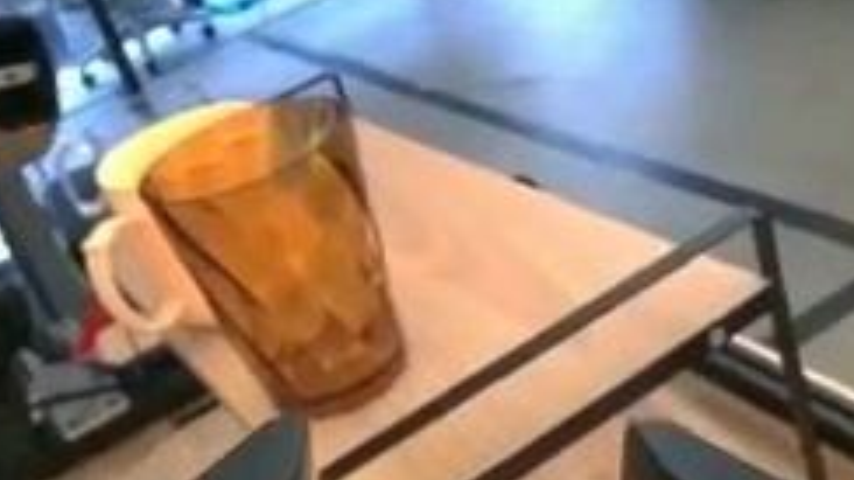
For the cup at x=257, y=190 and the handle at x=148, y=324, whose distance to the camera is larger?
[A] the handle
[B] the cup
A

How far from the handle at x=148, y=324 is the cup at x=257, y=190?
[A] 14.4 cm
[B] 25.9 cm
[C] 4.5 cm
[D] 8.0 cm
A

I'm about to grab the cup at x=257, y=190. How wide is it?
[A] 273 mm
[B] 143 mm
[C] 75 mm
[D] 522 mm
C

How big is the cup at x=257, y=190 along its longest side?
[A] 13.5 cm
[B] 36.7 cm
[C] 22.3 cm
A

